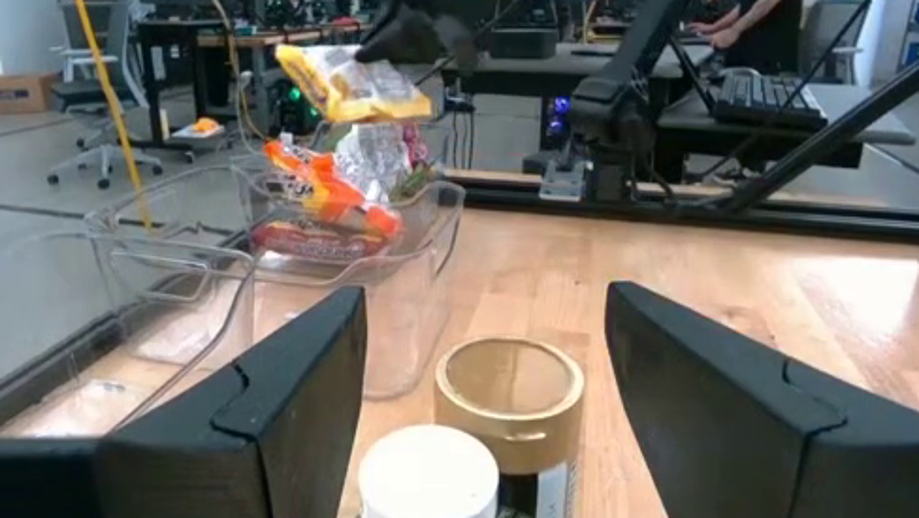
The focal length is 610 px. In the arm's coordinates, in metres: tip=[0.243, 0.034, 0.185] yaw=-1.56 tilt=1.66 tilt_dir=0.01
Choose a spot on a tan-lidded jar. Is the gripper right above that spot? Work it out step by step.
Tan-lidded jar: pixel (509, 379)
Where the gripper would land: below the image
Gap right in the image ≈ 0.024 m
Gap up in the image ≈ 0.123 m
Image right, in the arm's axes = (cos(yaw), sin(yaw)) = (cos(-1.56), sin(-1.56)) = (0.011, -1.000)
Image up, in the arm's axes = (-sin(yaw), cos(yaw)) = (1.000, 0.011)
Move = gap right * image right + gap up * image up = 0.024 * (0.011, -1.000) + 0.123 * (1.000, 0.011) = (0.123, -0.023) m
Target = tip + move = (0.243, 0.034) + (0.123, -0.023) = (0.366, 0.011) m
Distance to move = sqrt(0.123^2 + (-0.023)^2) = 0.125 m
Lined up (within 0.02 m)? 0.125 >= 0.02, so no
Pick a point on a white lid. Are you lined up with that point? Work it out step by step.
White lid: pixel (430, 471)
Where the gripper would land: below the image
Gap right in the image ≈ -0.008 m
Gap up in the image ≈ 0.061 m
Image right, in the arm's axes = (cos(yaw), sin(yaw)) = (cos(-1.56), sin(-1.56)) = (0.011, -1.000)
Image up, in the arm's axes = (-sin(yaw), cos(yaw)) = (1.000, 0.011)
Move = gap right * image right + gap up * image up = -0.008 * (0.011, -1.000) + 0.061 * (1.000, 0.011) = (0.061, 0.009) m
Target = tip + move = (0.243, 0.034) + (0.061, 0.009) = (0.304, 0.043) m
Distance to move = sqrt(0.061^2 + 0.009^2) = 0.062 m
Lined up (within 0.02 m)? 0.062 >= 0.02, so no
